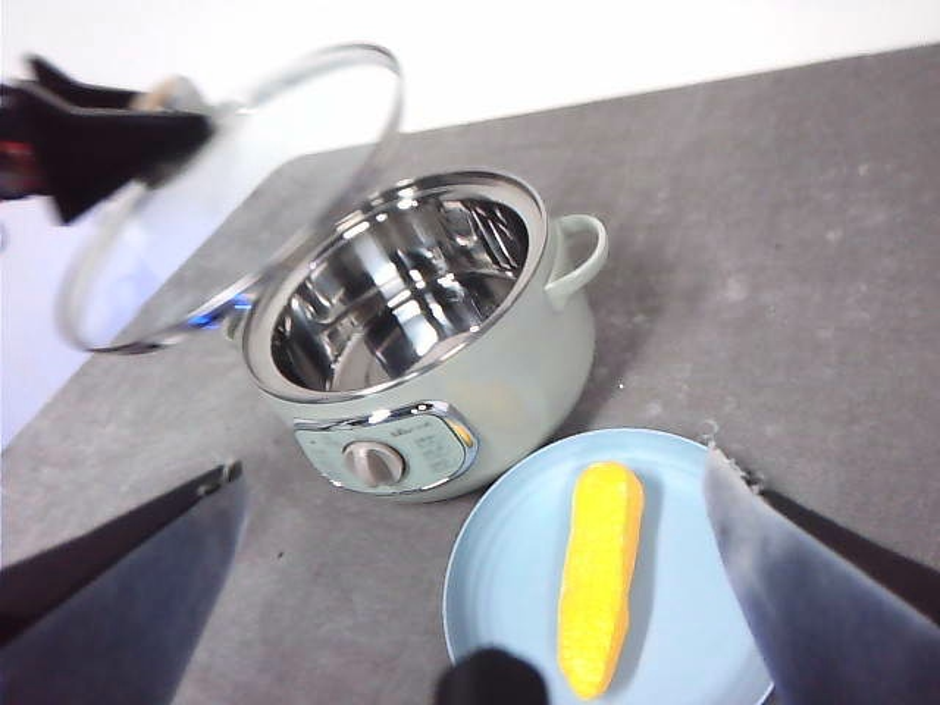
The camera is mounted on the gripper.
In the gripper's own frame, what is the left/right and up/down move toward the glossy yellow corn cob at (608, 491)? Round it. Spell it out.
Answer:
right eight centimetres / down fifteen centimetres
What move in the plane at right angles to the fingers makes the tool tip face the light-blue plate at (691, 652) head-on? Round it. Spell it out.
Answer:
right eleven centimetres / down twenty centimetres
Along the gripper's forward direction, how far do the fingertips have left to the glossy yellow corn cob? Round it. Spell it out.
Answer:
twenty-two centimetres
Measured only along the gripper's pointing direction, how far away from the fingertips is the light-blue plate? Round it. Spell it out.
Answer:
fifteen centimetres
